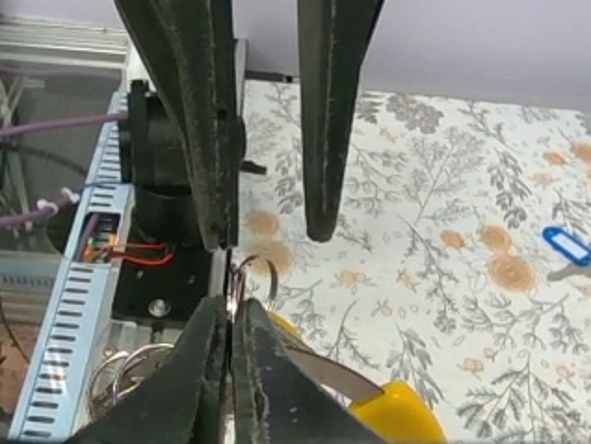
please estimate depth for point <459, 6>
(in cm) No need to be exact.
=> approximately 79 centimeters
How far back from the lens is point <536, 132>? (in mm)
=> approximately 763 millimeters
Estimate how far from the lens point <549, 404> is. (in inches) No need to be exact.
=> approximately 21 inches
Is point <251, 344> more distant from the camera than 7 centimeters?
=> yes
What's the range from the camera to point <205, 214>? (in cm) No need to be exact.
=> approximately 15 centimeters
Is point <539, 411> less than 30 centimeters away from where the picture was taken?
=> no
